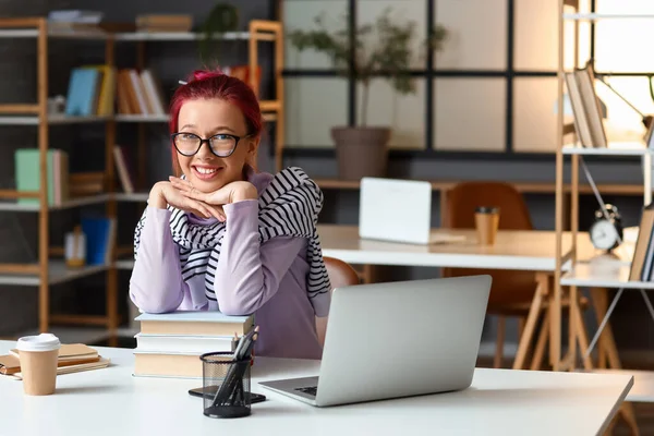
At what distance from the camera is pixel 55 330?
5426mm

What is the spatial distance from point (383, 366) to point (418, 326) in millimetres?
89

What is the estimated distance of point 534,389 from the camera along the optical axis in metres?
1.88

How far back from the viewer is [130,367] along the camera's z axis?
2018mm

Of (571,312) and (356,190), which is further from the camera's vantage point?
(356,190)

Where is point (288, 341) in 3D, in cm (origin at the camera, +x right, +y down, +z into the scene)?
(-8, 26, 222)

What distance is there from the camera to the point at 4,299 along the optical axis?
206 inches

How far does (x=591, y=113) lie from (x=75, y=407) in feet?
7.19

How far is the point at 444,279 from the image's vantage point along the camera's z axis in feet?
5.87

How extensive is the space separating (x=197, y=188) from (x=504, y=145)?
386cm

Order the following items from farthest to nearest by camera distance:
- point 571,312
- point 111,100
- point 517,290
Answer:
point 111,100 > point 517,290 > point 571,312

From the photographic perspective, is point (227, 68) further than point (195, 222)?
Yes

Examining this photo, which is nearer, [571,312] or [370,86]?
[571,312]

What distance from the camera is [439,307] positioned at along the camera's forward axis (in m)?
1.79

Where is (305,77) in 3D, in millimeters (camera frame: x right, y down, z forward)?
(-118, -776, 5945)

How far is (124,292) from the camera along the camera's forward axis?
5.97 metres

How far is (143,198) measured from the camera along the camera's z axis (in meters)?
5.48

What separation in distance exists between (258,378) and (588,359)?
2026 mm

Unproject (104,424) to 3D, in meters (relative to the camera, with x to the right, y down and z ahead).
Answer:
(-0.34, 0.31, 1.62)

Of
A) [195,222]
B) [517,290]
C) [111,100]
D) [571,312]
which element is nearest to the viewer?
[195,222]

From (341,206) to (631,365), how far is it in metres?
1.72

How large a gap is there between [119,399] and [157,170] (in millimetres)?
4310

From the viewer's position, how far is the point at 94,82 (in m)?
5.27
